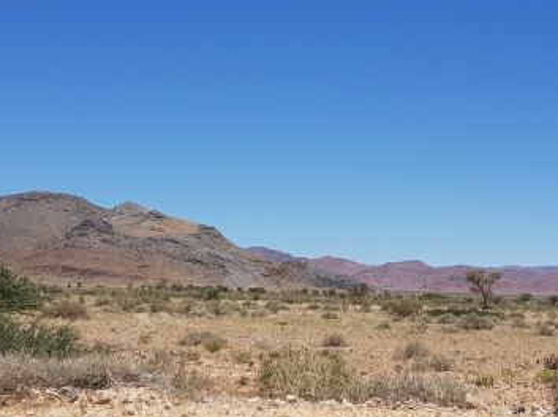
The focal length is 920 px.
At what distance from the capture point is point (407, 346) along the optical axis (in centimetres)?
2604

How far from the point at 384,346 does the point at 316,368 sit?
11.0 m

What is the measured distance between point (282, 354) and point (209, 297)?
1364 inches

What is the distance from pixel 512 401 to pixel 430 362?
6389mm

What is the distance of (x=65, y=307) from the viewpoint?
36.9 m

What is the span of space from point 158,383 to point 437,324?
25.7 meters

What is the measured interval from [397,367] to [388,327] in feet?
48.2

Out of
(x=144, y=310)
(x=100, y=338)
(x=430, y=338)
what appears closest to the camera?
(x=100, y=338)

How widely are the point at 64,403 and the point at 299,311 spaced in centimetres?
3375

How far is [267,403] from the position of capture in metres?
15.0

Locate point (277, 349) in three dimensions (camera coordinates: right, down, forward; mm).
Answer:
(-43, 4079, 26244)

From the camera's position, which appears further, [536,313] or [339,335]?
[536,313]

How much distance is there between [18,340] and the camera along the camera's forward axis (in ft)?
58.4

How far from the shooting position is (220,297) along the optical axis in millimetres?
61540

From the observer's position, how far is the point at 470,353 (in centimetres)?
2703

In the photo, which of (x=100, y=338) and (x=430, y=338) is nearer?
(x=100, y=338)

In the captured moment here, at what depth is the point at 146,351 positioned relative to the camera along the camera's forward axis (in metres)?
23.7

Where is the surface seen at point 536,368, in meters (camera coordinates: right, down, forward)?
(6.61, 4.11, 22.96)

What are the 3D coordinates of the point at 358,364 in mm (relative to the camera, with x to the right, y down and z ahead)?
(2047, 4037, 23479)

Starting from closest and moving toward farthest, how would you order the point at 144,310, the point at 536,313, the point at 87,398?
the point at 87,398 < the point at 144,310 < the point at 536,313

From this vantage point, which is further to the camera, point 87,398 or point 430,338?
point 430,338

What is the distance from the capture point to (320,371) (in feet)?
57.7

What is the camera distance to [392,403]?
15.5 metres
